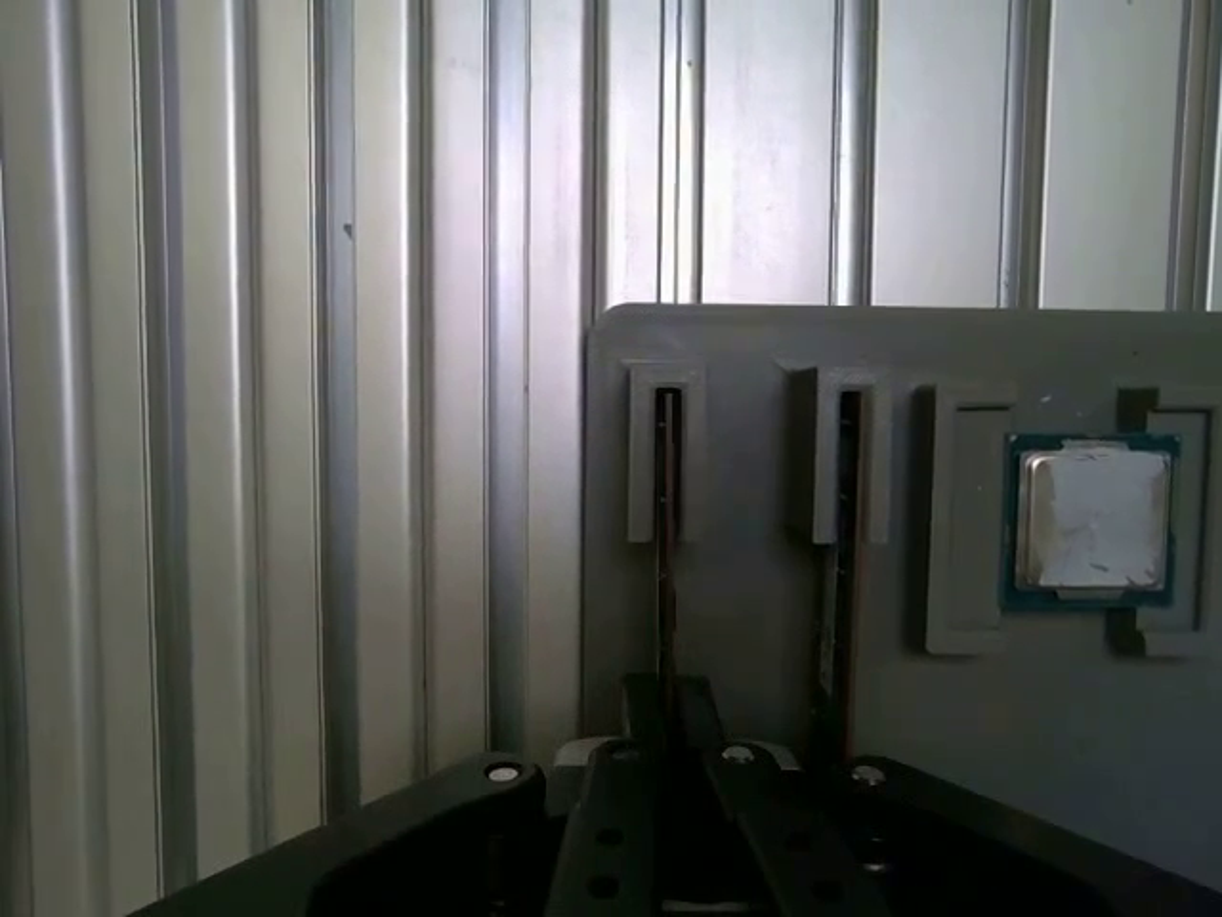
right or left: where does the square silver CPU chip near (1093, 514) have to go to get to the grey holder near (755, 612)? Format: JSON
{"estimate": "left"}
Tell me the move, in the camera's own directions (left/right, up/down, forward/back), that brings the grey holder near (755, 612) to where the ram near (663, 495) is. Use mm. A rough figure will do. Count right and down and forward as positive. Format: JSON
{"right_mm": -21, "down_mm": -27, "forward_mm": -12}
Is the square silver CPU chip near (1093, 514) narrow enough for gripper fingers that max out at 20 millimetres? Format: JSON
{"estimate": false}
